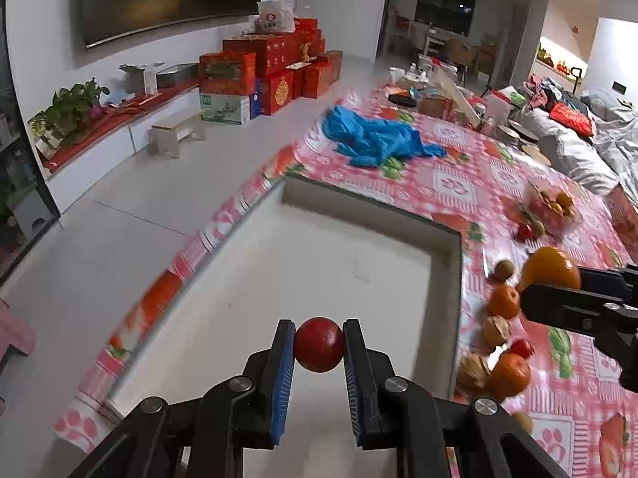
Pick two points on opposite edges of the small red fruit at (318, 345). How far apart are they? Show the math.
Actual size ≈ 2.3 cm
Edge pixels: (317, 373), (321, 317)
Size in pixels = √((321 - 317)² + (373 - 317)²) = 56 px
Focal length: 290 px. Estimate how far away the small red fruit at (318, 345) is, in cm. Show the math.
Depth = focal length · actual size / size in pixels = 290 · 2.3 / 56 = 11.9 cm
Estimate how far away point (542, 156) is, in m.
0.67
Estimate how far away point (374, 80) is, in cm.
296.4
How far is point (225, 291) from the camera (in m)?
0.25
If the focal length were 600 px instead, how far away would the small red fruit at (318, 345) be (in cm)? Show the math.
Depth = focal length · actual size / size in pixels = 600 · 2.3 / 56 = 24.6 cm
